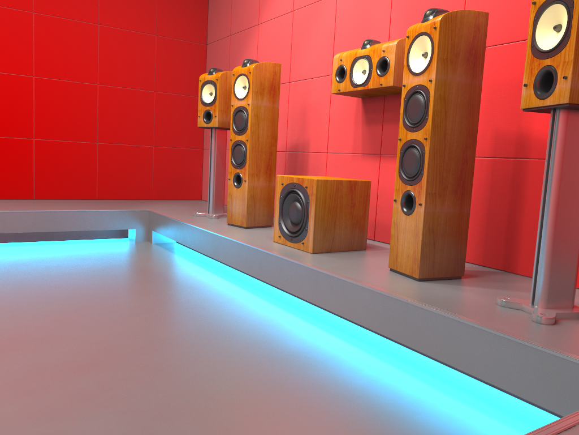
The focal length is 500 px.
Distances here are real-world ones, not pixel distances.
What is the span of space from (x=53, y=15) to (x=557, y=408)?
4386 millimetres

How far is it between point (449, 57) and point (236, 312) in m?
1.37

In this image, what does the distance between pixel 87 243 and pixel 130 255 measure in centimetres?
57

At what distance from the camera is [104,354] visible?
171 cm

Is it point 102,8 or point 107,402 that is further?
point 102,8

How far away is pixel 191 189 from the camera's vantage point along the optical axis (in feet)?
16.2

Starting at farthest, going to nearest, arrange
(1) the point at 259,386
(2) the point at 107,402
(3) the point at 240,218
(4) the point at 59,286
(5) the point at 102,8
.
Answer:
(5) the point at 102,8 → (3) the point at 240,218 → (4) the point at 59,286 → (1) the point at 259,386 → (2) the point at 107,402

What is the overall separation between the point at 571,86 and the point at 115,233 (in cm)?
340

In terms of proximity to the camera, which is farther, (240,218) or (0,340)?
(240,218)

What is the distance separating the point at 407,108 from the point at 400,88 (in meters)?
0.59

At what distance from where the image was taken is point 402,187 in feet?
6.69

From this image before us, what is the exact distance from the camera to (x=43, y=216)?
3.50 m

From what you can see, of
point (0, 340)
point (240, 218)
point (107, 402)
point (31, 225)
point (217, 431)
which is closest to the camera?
point (217, 431)

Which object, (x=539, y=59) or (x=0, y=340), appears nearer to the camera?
(x=539, y=59)

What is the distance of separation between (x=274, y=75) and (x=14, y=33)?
2.29 meters

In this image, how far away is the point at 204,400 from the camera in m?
1.43

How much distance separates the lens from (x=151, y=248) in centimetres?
366

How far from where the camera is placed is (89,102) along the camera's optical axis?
14.2ft

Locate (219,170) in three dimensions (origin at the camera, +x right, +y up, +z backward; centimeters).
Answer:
(-51, 34, -365)

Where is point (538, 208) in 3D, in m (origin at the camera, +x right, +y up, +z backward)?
(1.04, 0.04, -2.10)

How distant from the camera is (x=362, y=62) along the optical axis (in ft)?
8.74

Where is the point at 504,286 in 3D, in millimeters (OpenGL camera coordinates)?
(837, -267, -1950)

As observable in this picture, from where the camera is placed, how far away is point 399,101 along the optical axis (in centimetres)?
275
